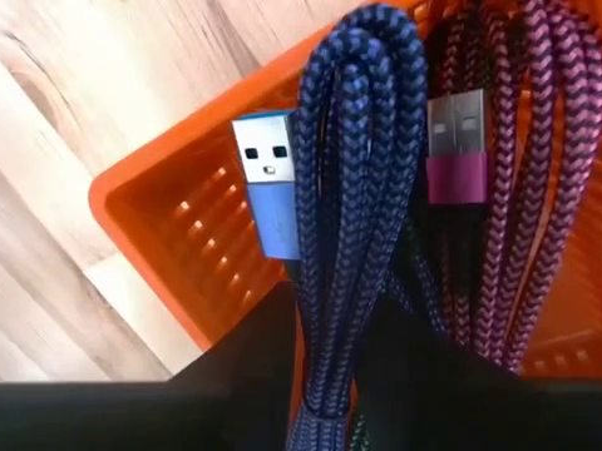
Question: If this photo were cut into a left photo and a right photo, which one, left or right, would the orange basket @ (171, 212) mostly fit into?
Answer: left

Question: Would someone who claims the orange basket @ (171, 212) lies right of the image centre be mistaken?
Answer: yes

